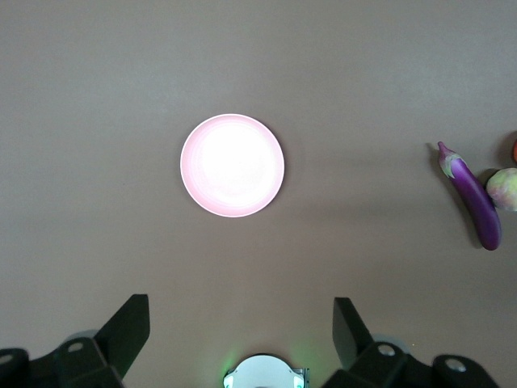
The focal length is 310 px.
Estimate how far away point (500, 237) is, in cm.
60.6
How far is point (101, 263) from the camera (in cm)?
68.1
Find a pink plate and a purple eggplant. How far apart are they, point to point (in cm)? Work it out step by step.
Pink plate: at (232, 158), depth ≈ 61.1 cm
Purple eggplant: at (477, 200), depth ≈ 58.1 cm
Offset across the image ≈ 46.8 cm
Depth offset = 61.1 - 58.1 = 3.0 cm
Total distance = √(offset across the image² + depth offset²) = √(46.8² + 3.0²) = 46.9 cm
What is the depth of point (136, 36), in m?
0.57
